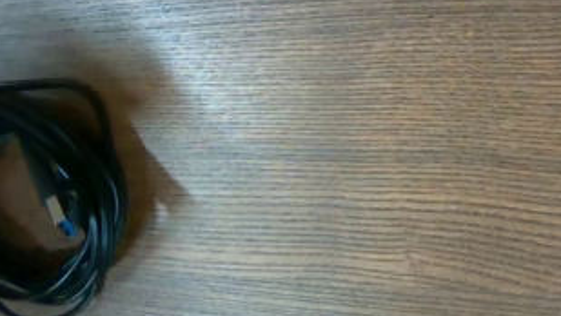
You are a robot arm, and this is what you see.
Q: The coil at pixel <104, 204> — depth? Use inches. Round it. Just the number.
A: 10
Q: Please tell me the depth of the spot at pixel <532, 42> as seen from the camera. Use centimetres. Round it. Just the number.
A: 20
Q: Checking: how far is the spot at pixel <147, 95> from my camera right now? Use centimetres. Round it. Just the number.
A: 26
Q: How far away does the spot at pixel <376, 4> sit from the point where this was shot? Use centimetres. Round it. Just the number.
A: 22
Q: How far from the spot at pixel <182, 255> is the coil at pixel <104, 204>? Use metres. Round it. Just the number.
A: 0.04
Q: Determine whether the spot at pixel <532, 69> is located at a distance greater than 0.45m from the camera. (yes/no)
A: No.
